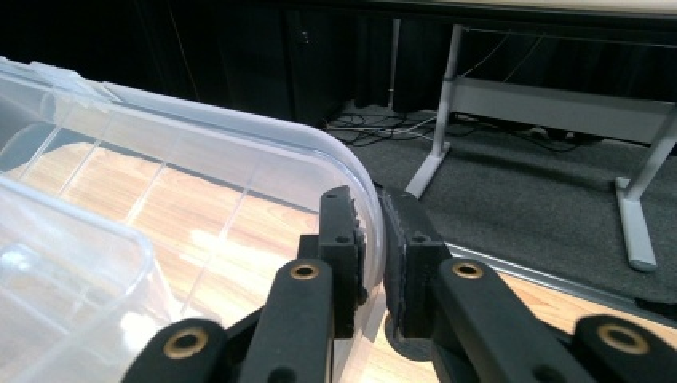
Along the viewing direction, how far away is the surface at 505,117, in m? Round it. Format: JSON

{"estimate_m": 1.43}

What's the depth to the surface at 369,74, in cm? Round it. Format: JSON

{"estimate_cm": 195}

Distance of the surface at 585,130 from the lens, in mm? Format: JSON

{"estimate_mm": 1326}

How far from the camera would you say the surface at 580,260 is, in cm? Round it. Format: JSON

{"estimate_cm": 115}

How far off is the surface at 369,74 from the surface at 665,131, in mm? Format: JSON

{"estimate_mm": 1300}

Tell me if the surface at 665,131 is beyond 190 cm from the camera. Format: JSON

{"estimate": false}

